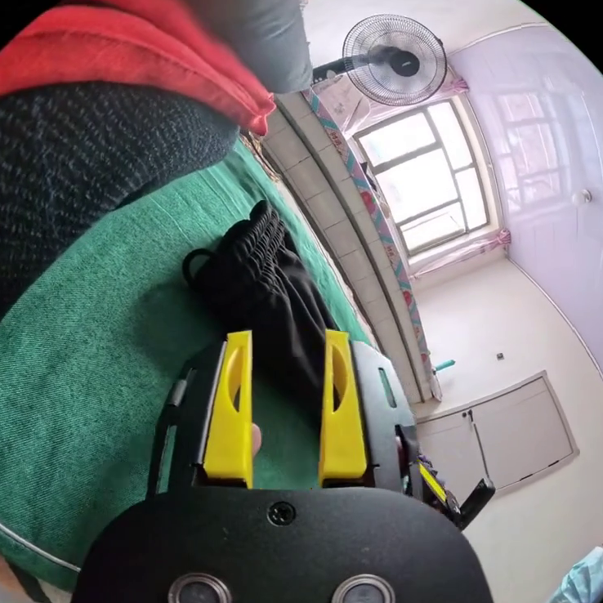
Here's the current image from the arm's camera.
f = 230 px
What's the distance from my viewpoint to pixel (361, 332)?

84.5 cm

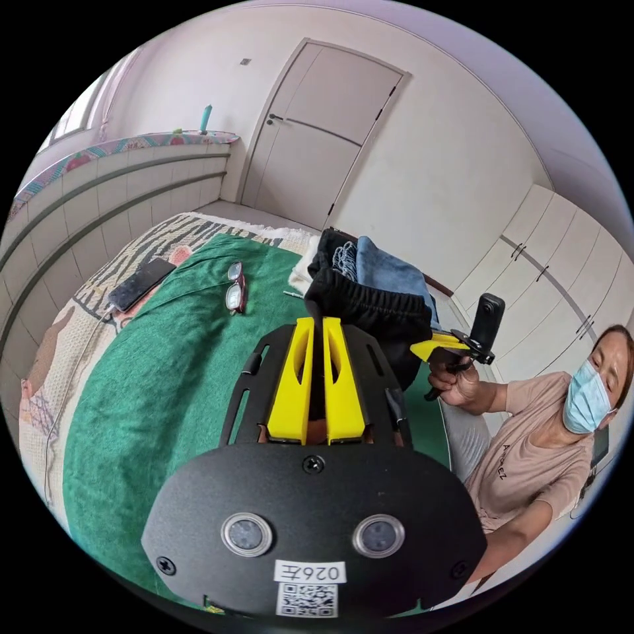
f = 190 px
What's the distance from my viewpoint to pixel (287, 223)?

203.9 cm

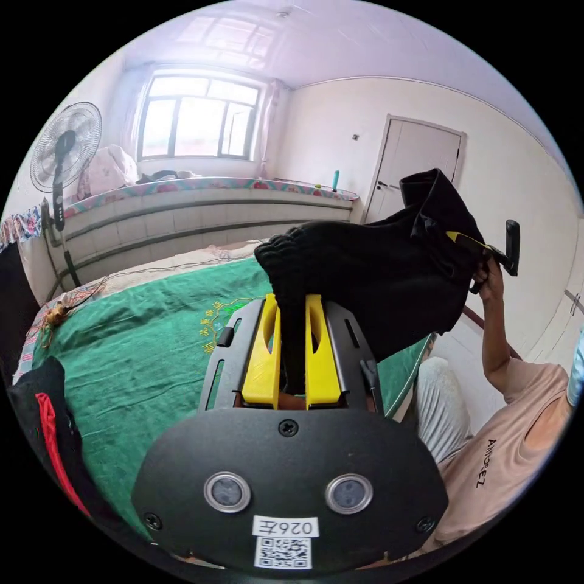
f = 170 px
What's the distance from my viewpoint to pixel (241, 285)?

63.7 cm

